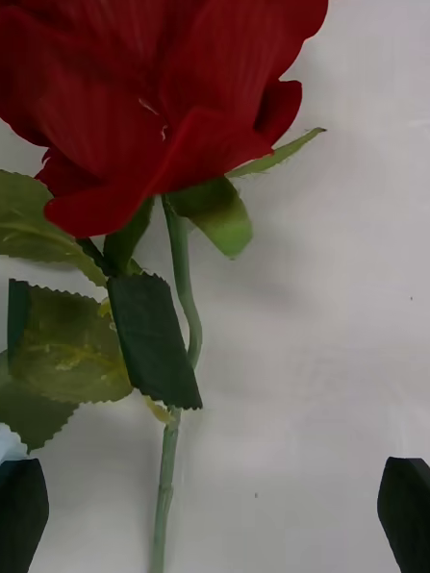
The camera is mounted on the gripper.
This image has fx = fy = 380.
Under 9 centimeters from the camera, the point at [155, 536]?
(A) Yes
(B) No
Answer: (B)
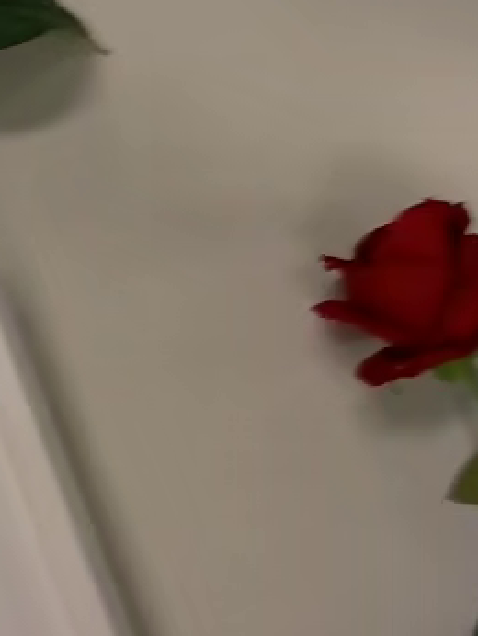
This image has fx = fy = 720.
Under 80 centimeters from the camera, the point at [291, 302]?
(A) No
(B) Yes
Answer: (B)
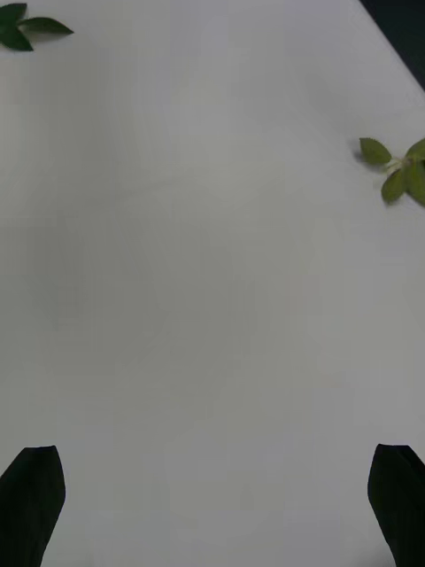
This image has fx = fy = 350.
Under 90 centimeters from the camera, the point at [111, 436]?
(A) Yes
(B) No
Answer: (A)
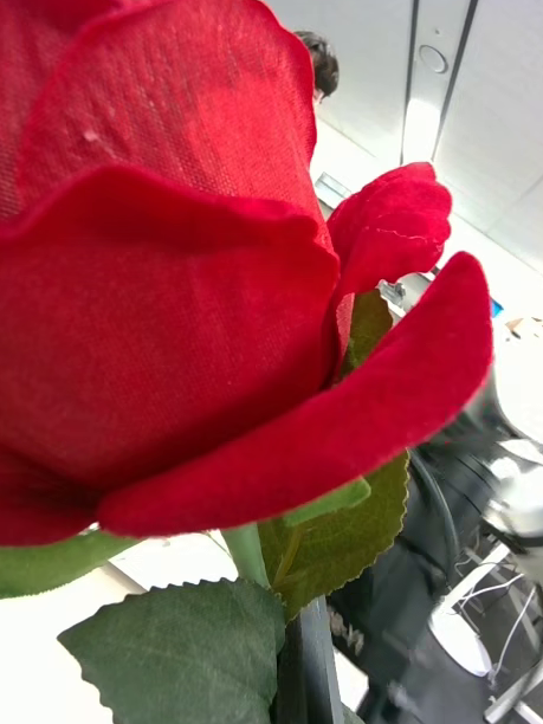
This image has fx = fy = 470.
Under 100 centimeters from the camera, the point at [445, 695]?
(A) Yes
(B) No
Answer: (B)
